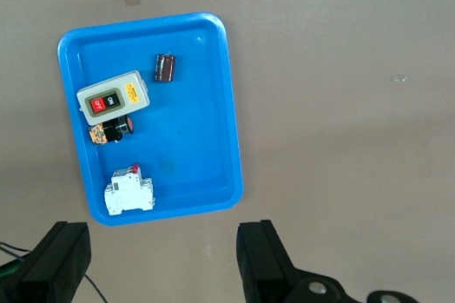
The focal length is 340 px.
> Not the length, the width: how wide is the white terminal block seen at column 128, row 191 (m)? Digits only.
0.081
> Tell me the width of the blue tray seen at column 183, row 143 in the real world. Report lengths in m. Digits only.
0.262
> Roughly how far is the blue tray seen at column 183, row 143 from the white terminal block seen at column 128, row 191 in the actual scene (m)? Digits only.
0.122
